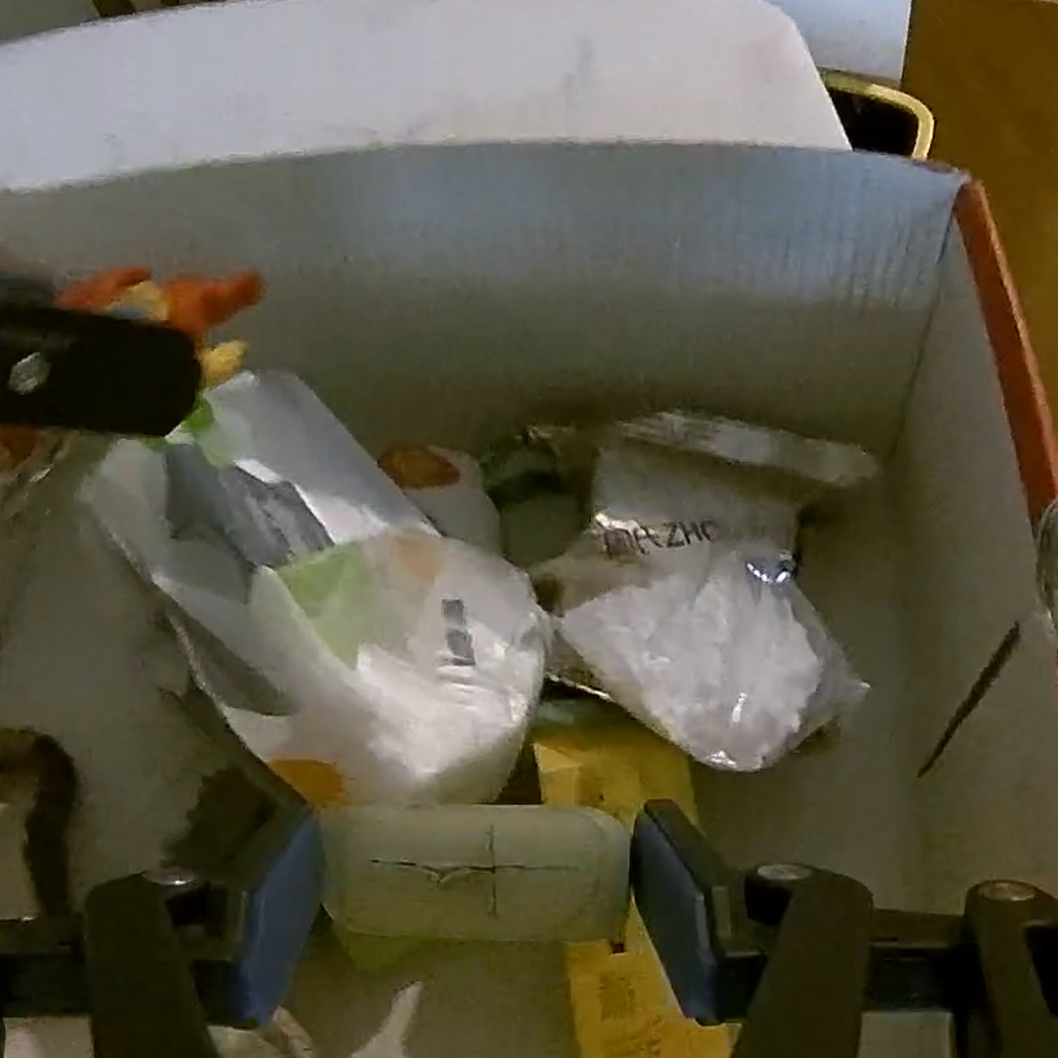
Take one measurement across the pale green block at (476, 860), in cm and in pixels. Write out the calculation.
Real span: about 2.0 cm
Edge pixels: (475, 805), (478, 943)
Span in the image = sqrt((478 - 475)^2 + (943 - 805)^2) = 138 px
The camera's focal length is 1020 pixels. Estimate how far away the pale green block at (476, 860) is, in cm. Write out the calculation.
Depth = focal length * real span / span in the image = 1020 * 2.0 / 138 = 14.8 cm
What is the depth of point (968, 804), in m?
0.20
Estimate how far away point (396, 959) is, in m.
0.23
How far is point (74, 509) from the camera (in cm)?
32.2
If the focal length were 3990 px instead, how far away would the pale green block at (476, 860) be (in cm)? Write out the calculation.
Depth = focal length * real span / span in the image = 3990 * 2.0 / 138 = 57.8 cm
